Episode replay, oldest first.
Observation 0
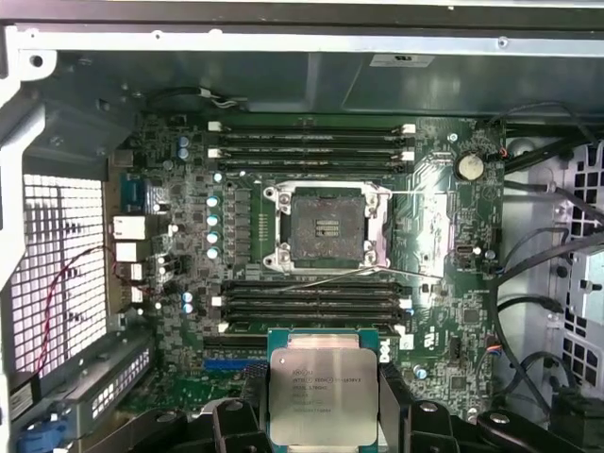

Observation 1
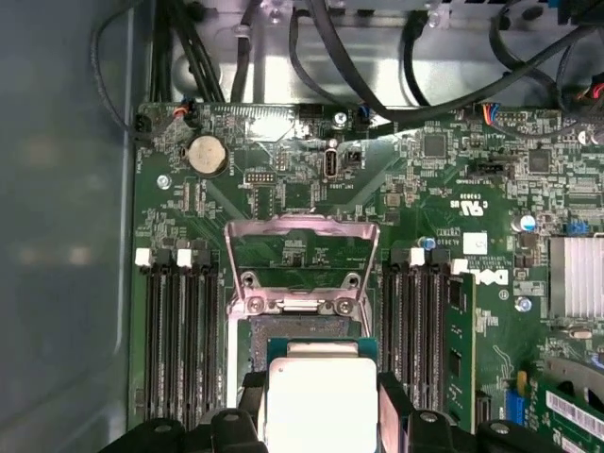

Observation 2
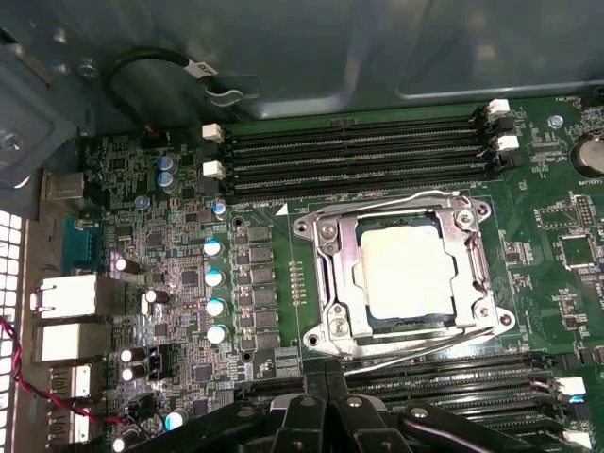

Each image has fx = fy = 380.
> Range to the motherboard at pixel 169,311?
Close to 0.18 m.
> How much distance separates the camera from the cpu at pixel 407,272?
Around 0.18 m.
